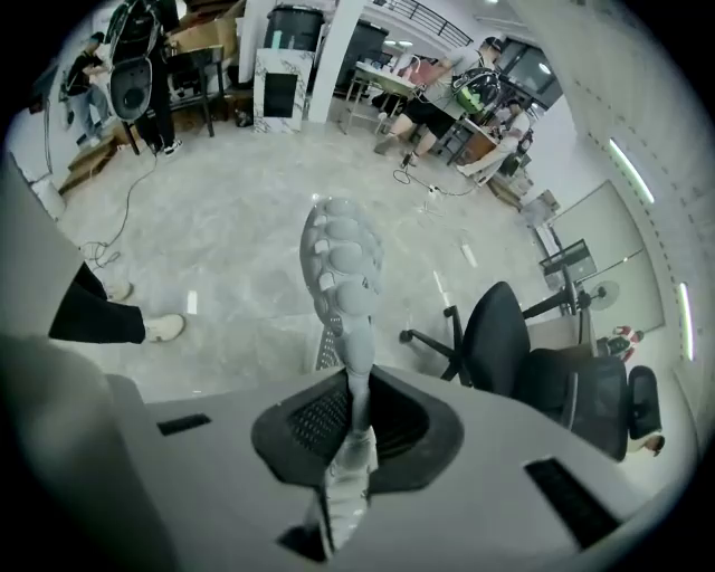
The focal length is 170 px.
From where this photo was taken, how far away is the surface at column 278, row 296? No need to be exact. It's roughly 29 inches from the lens.
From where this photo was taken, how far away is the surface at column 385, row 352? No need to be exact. It's roughly 32 inches from the lens.
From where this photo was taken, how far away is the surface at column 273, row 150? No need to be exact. It's roughly 43 inches from the lens.
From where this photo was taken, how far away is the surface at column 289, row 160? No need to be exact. It's roughly 44 inches from the lens.
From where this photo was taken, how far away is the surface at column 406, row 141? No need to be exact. It's roughly 81 inches from the lens.
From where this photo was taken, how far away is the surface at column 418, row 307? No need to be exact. It's roughly 39 inches from the lens.
